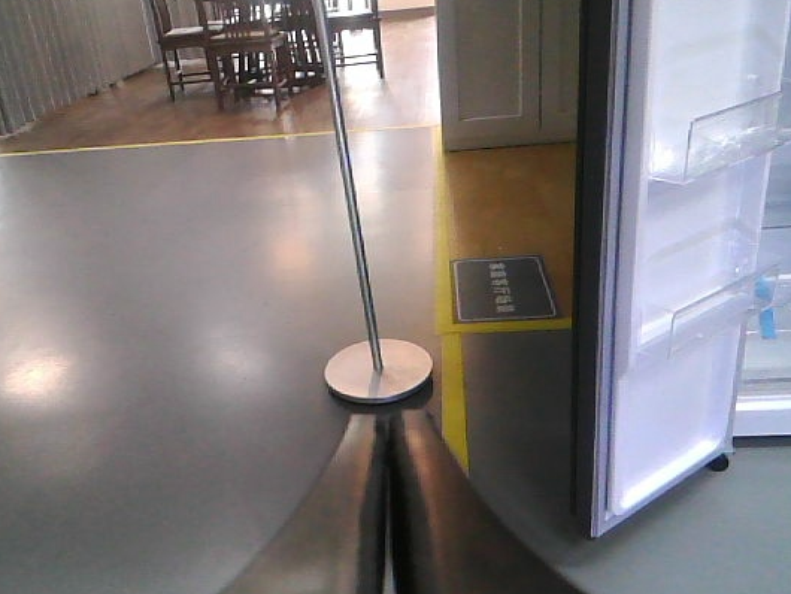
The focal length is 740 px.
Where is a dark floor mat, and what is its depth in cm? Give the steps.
Pixel: (505, 287)
Opposite edges: (452, 292), (549, 286)
Size in pixels = sqrt((549 - 452)^2 + (292 - 286)^2) = 97 px
Physical size ≈ 29.4 cm
Distance = focal length * physical size / size in pixels = 740 * 29.4 / 97 = 224.3 cm
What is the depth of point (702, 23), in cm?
98.0
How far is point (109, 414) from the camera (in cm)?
184.7
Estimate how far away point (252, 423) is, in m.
1.691
